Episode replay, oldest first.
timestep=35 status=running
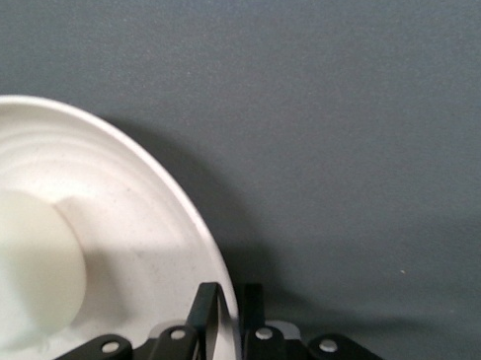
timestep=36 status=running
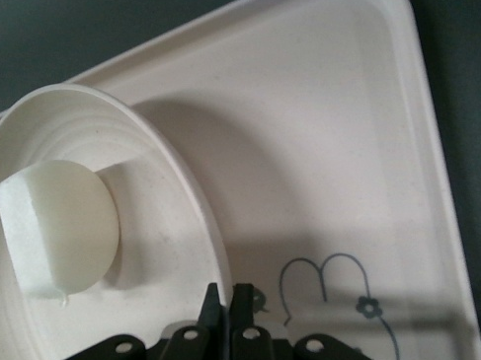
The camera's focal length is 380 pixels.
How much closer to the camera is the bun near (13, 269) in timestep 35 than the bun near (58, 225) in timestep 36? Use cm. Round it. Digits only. 4
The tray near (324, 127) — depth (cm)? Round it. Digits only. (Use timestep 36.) 17
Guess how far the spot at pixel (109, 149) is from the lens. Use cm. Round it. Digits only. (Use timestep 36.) 21
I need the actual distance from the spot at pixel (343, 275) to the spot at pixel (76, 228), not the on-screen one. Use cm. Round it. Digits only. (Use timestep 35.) 12
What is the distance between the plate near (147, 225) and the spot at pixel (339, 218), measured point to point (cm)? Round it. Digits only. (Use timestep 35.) 8
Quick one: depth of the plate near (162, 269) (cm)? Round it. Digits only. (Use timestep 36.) 20
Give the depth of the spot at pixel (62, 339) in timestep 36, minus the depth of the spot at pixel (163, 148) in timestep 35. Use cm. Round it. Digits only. 7
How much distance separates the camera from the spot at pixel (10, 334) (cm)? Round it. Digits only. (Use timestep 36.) 24
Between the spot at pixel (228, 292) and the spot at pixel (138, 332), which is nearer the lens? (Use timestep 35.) spot at pixel (228, 292)
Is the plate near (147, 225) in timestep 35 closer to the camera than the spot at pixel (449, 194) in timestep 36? no
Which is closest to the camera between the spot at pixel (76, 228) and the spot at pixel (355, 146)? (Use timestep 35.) spot at pixel (355, 146)
